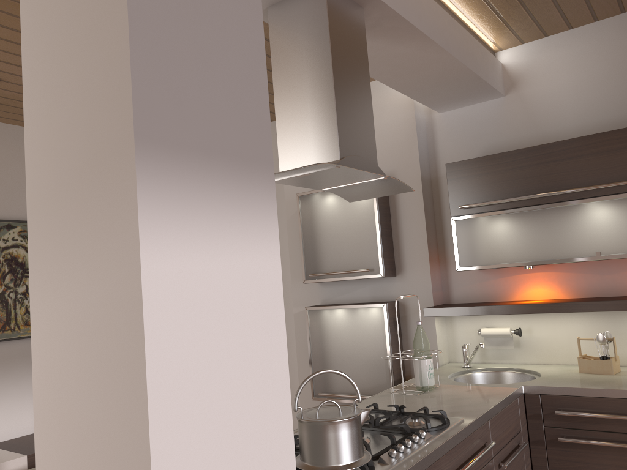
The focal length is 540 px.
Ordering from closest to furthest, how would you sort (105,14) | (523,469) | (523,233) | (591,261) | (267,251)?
(105,14)
(267,251)
(523,469)
(591,261)
(523,233)

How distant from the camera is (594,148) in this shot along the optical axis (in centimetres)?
257

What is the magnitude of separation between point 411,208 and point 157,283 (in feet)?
8.09

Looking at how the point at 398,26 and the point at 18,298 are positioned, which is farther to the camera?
the point at 18,298

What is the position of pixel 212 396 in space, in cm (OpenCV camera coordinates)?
(-20, 32, 108)

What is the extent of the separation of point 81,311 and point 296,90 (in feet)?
3.49

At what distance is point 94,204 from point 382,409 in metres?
1.59

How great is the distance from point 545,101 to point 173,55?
2.49 metres

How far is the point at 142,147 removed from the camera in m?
1.02

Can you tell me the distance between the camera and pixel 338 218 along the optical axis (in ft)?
11.2

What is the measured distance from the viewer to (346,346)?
3354 millimetres

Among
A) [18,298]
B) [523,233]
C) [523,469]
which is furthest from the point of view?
[18,298]

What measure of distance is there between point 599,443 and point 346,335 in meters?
1.49

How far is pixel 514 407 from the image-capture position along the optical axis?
2.37 m

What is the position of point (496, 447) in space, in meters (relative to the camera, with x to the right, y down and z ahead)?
(0.72, 0.84, 2.13)

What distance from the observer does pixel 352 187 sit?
2.08 m

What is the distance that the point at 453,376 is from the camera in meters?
2.91

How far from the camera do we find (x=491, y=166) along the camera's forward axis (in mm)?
2852

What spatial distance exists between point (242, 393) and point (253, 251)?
0.31 m

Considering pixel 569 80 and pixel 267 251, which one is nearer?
pixel 267 251

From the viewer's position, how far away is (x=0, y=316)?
3533 mm

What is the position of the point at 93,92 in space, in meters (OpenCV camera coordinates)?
(-0.44, -0.28, 1.08)
